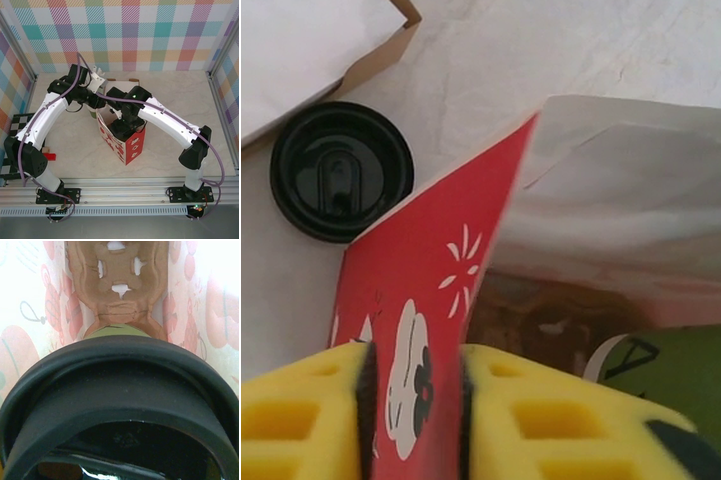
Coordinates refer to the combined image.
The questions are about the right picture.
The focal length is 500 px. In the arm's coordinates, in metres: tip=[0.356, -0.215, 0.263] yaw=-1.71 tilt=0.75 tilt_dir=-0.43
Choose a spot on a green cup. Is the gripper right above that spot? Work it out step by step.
Green cup: pixel (691, 383)
Spot straight below the gripper: (411, 368)
Error right in the picture ≈ 0.115 m
Error up in the picture ≈ -0.014 m
Picture right, in the arm's axes = (cos(yaw), sin(yaw)) = (cos(-1.71), sin(-1.71)) = (-0.139, -0.990)
Picture up, in the arm's axes = (-sin(yaw), cos(yaw)) = (0.990, -0.139)
Move = error right · picture right + error up · picture up = 0.115 · (-0.139, -0.990) + (-0.014) · (0.990, -0.139) = (-0.030, -0.112) m
Goal = tip + move = (0.356, -0.215) + (-0.030, -0.112) = (0.326, -0.327) m
Distance to move = √((-0.030)² + (-0.112)²) = 0.116 m
Lined up (within 0.02 m)? 0.116 ≥ 0.02, so no
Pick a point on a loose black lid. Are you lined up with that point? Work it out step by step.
Loose black lid: pixel (343, 171)
Spot straight below the gripper: (411, 368)
Error right in the picture ≈ 0.013 m (measured in the arm's xy plane; from this camera angle, the point appears left of the landing spot)
Error up in the picture ≈ 0.101 m
Picture right, in the arm's axes = (cos(yaw), sin(yaw)) = (cos(-1.71), sin(-1.71)) = (-0.139, -0.990)
Picture up, in the arm's axes = (-sin(yaw), cos(yaw)) = (0.990, -0.139)
Move = error right · picture right + error up · picture up = 0.013 · (-0.139, -0.990) + 0.101 · (0.990, -0.139) = (0.098, -0.027) m
Goal = tip + move = (0.356, -0.215) + (0.098, -0.027) = (0.454, -0.242) m
Distance to move = √(0.098² + (-0.027)²) = 0.102 m
Lined up (within 0.02 m)? 0.102 ≥ 0.02, so no
